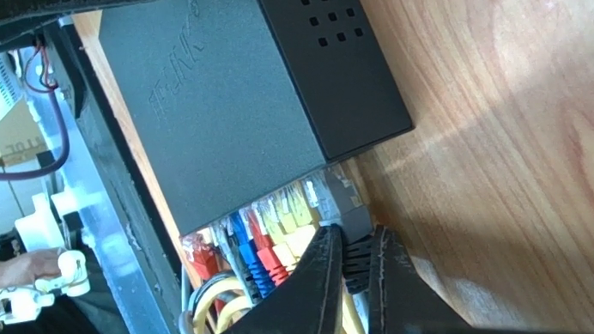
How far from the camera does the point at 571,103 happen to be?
0.089 metres

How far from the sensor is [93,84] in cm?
47.6

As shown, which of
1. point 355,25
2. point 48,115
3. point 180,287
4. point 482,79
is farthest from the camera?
point 48,115

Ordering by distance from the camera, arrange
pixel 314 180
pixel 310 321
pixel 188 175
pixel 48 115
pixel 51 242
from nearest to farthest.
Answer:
1. pixel 310 321
2. pixel 314 180
3. pixel 188 175
4. pixel 48 115
5. pixel 51 242

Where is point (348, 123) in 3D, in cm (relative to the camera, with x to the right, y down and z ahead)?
(1.1, -1.0, 12.1)

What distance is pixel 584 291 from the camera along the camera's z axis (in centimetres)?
10.0

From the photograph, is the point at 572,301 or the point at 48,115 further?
the point at 48,115

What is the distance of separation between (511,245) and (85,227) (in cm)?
89.7

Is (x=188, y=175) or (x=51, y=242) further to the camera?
(x=51, y=242)

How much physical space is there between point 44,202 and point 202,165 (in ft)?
3.522

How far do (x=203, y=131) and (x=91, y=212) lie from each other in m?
0.649

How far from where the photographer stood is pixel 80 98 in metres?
0.501

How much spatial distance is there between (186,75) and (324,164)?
74mm

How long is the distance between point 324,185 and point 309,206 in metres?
0.013

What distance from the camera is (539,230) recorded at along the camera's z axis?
0.344 feet

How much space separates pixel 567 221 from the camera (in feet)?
0.320

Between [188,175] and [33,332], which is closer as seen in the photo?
[188,175]

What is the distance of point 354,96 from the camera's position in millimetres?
123

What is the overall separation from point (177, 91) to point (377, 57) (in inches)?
3.35

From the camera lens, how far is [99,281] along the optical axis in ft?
3.302

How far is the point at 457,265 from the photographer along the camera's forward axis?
0.132 metres

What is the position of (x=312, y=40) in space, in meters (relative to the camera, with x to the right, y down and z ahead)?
(0.004, -0.027, 0.122)

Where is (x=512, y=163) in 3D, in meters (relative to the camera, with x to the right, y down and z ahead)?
(0.043, -0.001, 0.106)
